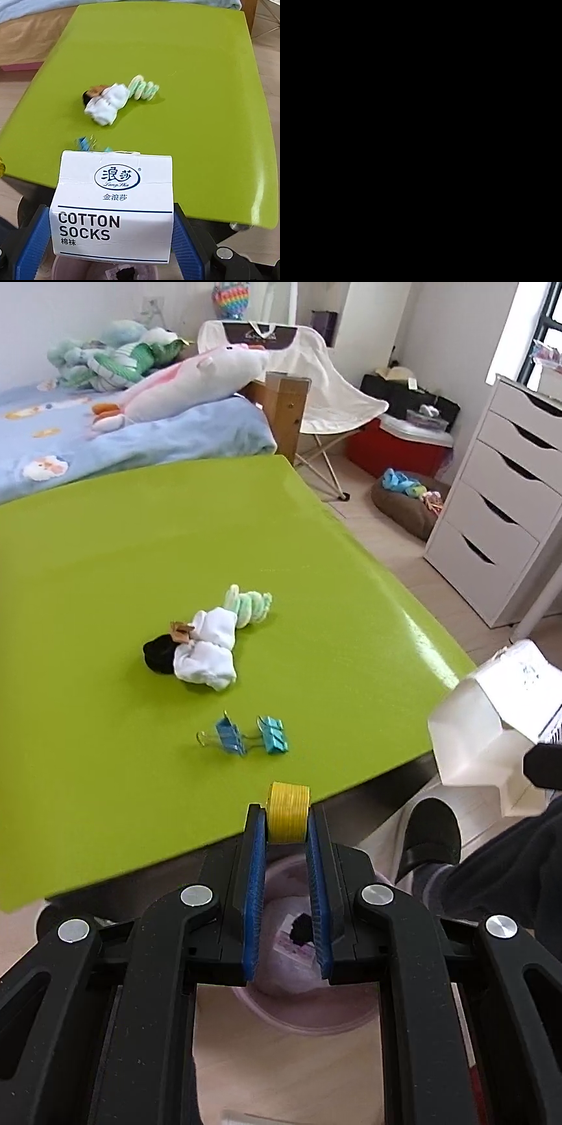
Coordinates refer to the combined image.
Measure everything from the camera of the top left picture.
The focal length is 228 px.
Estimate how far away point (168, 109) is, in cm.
33.6
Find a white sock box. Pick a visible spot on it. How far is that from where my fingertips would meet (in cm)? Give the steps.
Where the fingertips would meet: pixel (108, 215), depth ≈ 12.9 cm
White sock box: pixel (113, 209), depth ≈ 11.3 cm
Ahead = object depth - fingertip depth = 11.3 - 12.9 = -1.6 cm
Right of the fingertips ≈ 0.2 cm
Down from the fingertips ≈ -0.8 cm
Straight-line distance = √(ahead² + right² + down²) = √((-1.6)² + 0.2² + (-0.8)²) = 1.8 cm
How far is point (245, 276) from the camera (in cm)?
5.8
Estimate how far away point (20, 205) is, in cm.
67.5
